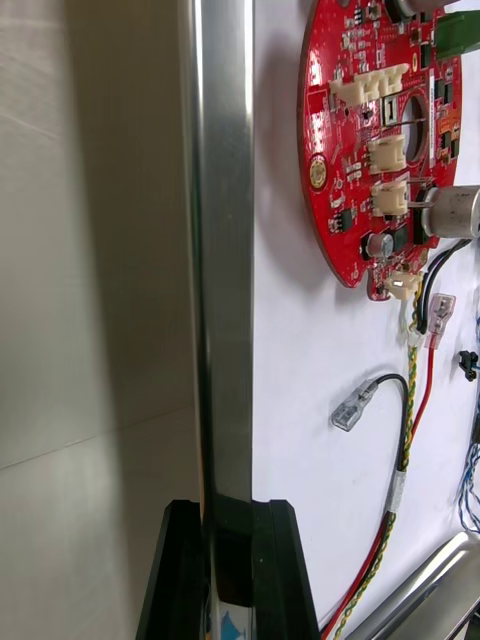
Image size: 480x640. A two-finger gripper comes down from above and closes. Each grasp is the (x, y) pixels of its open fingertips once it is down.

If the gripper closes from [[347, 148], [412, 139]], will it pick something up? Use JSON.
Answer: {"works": true}

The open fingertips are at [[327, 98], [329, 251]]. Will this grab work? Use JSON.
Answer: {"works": false, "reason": "misses"}

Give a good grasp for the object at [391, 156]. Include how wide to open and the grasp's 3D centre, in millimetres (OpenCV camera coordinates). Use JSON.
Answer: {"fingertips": [[380, 89], [384, 254]], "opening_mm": 47, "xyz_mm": [45, -42, 117]}

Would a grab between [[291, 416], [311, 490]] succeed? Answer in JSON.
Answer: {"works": false, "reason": "misses"}

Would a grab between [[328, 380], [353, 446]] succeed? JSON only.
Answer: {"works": true}

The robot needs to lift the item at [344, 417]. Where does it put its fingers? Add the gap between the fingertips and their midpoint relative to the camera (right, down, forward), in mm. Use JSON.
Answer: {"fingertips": [[332, 370], [366, 437]], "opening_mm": 50, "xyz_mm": [49, 36, 163]}

